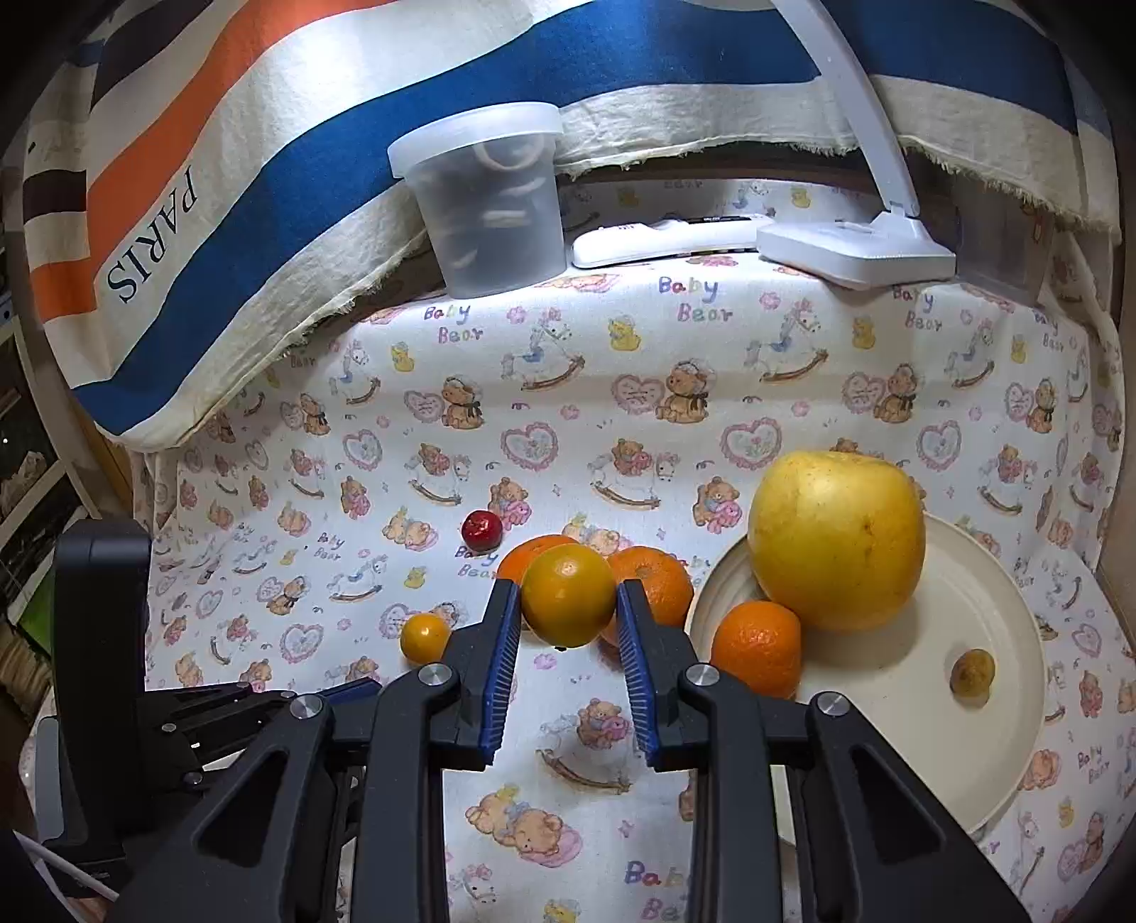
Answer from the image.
> so where's the big yellow apple relative to the camera? x, y, z please, in cm, axes x right, y up, z forward.
(10.0, -2.3, 13.8)
